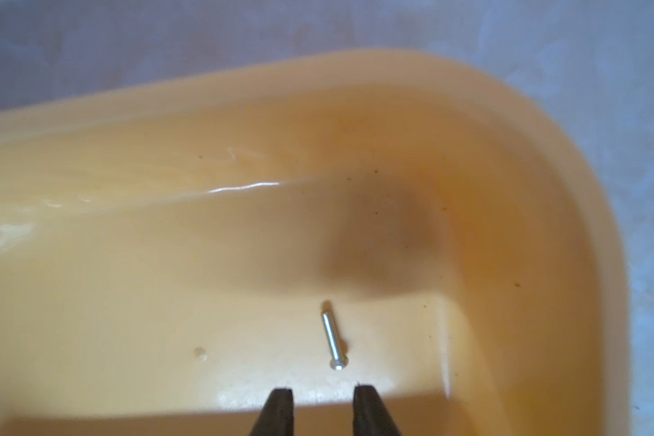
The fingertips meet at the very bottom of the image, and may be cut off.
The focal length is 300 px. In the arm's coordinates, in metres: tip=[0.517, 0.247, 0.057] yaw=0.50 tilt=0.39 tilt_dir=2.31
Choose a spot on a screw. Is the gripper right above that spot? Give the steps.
Screw: at (338, 362)
Where the gripper would land: (327, 358)
Offset right in the image ≈ 0.005 m
Offset up in the image ≈ -0.002 m
Image right, in the arm's axes = (cos(yaw), sin(yaw)) = (cos(0.50), sin(0.50)) = (0.878, 0.479)
Image up, in the arm's axes = (-sin(yaw), cos(yaw)) = (-0.479, 0.878)
Move = offset right * image right + offset up * image up = 0.005 * (0.878, 0.479) + (-0.002) * (-0.479, 0.878) = (0.005, 0.001) m
Goal = tip + move = (0.517, 0.247) + (0.005, 0.001) = (0.522, 0.248) m
Length of the move = sqrt(0.005^2 + 0.001^2) = 0.005 m
Lined up (within 0.02 m)? 0.005 < 0.02, so yes
